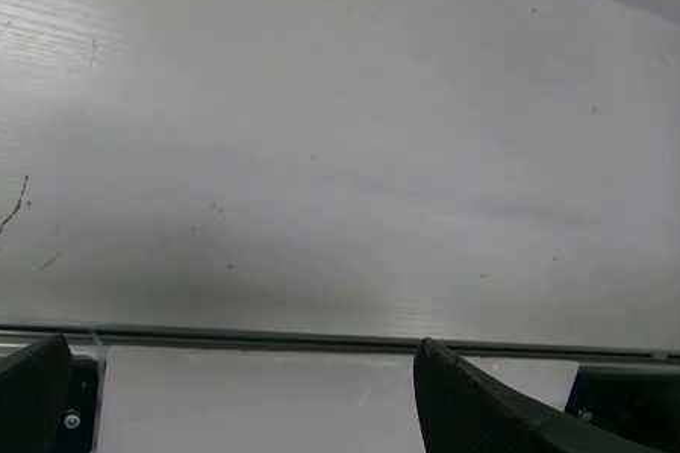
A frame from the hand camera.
Horizontally speaking, is the arm base plates located at x=81, y=409 right of the tool tip? -> No
What is the forward (approach-axis) distance from the jaw tips to the arm base plates located at x=81, y=409? Measure in centimeters. Tell me briefly. -> 10.0 centimetres in the pointing direction.
